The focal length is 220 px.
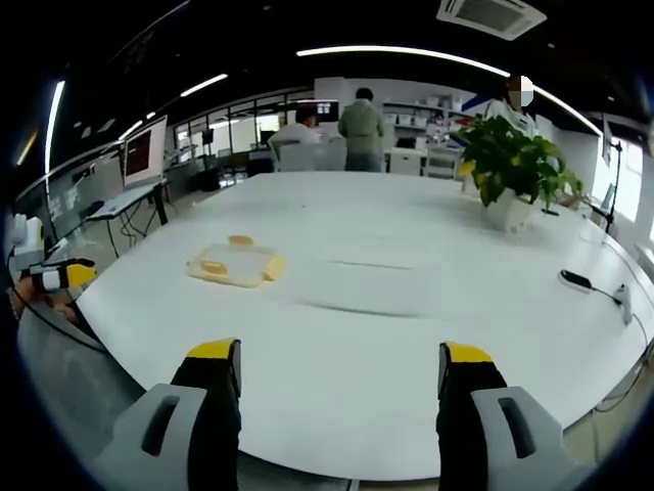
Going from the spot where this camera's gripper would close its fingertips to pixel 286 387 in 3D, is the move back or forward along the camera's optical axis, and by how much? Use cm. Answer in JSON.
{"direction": "forward", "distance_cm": 5.5}

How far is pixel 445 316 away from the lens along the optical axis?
0.26 metres

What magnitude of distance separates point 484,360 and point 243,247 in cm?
41.8

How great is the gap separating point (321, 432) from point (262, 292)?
21.9 cm

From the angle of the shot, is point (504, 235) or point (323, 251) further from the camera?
point (504, 235)

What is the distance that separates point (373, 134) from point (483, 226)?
84.17 inches

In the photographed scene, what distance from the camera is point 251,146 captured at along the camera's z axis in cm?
502.3

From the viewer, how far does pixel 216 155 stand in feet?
15.47

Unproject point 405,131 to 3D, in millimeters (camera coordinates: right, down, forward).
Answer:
(1729, -2914, 4636)

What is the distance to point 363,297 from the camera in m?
0.30

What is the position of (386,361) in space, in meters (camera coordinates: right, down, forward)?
(0.055, 0.122, 0.207)

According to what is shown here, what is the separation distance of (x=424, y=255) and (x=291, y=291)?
25.1cm

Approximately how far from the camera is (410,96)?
4300mm

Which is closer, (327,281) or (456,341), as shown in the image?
(456,341)

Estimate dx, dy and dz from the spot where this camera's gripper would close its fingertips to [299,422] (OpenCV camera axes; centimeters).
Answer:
(-4.4, 10.3, 2.1)

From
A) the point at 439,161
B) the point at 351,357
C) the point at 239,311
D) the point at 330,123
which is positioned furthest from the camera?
the point at 330,123

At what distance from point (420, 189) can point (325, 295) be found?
70.1 centimetres

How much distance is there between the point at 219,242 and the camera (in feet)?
1.48

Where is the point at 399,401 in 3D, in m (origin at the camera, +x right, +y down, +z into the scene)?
(0.061, 0.147, 0.164)

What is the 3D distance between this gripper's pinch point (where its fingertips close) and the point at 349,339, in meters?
0.12

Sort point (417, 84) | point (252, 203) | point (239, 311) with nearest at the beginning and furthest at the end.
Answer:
point (239, 311) → point (252, 203) → point (417, 84)

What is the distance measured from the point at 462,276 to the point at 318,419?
1.021 ft

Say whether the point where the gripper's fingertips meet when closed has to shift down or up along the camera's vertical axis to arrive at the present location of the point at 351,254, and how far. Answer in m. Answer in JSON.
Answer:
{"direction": "up", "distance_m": 0.045}

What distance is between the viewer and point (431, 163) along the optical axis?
257.3 cm

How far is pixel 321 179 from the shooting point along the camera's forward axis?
0.97 m

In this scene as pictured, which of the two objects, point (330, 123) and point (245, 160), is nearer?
point (330, 123)

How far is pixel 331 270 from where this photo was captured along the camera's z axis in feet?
1.17
